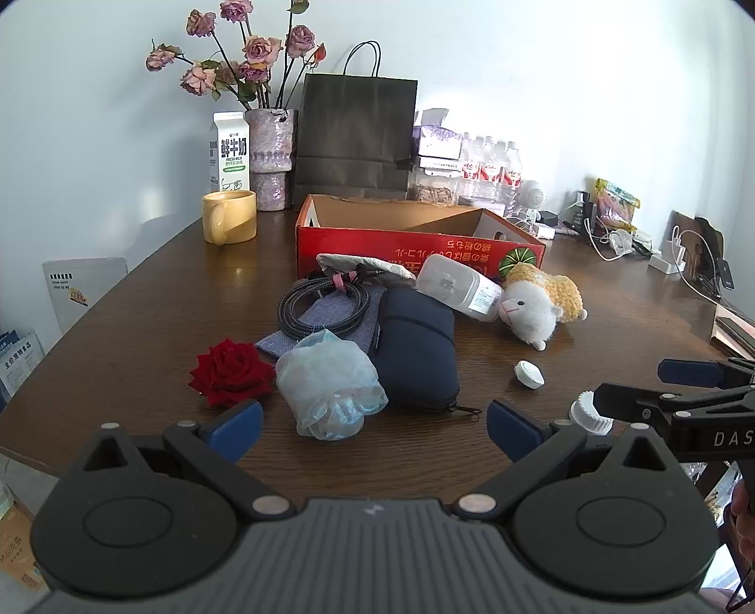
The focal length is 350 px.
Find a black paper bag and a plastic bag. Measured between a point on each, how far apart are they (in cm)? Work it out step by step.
Black paper bag: pixel (355, 122), depth ≈ 69.6 cm
Plastic bag: pixel (329, 384), depth ≈ 20.5 cm
Difference across the image ≈ 46.6 cm
Depth difference = 69.6 − 20.5 = 49.1 cm
Total distance = √(difference across the image² + depth difference²) = √(46.6² + 49.1²) = 67.7 cm
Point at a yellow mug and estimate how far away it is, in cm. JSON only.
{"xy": [229, 214], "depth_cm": 51.4}
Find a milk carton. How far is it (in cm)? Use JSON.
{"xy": [229, 131], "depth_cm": 61.4}
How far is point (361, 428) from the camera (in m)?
0.235
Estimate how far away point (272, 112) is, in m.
0.644
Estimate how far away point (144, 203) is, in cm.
81.4
